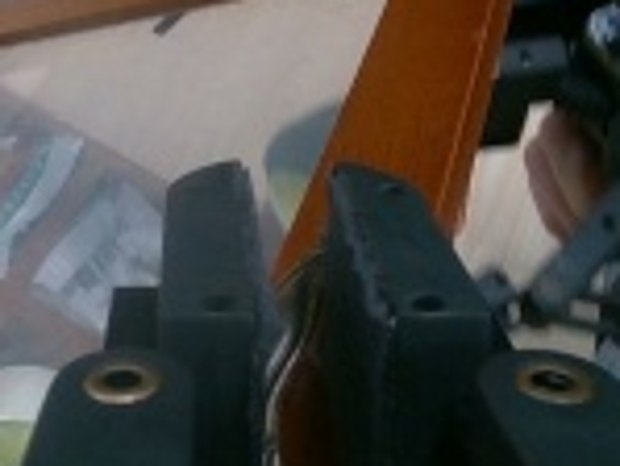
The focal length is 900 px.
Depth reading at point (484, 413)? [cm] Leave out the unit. 7.4
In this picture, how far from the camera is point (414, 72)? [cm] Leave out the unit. 17.7
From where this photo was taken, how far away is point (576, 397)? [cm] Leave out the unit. 7.4
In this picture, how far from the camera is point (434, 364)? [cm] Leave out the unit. 8.0
